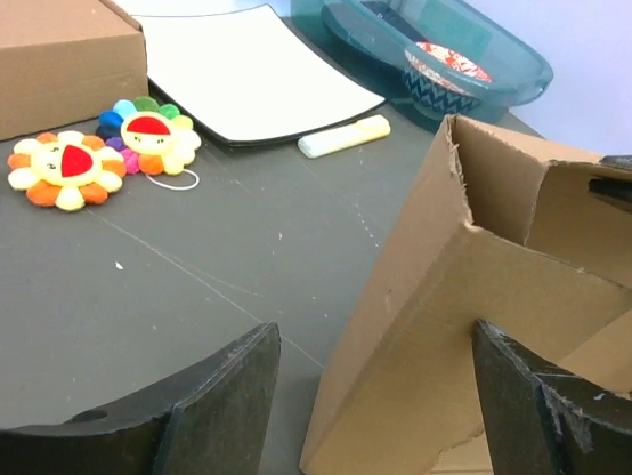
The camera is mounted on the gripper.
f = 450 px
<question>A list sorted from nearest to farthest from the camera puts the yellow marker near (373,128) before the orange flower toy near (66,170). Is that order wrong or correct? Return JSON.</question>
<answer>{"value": "wrong"}</answer>
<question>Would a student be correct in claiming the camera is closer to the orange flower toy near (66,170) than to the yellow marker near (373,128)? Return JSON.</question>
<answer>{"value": "yes"}</answer>
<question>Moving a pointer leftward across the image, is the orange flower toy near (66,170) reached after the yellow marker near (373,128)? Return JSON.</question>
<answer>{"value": "yes"}</answer>
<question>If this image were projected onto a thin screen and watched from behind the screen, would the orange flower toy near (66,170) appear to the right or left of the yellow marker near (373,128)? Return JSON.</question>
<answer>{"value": "right"}</answer>
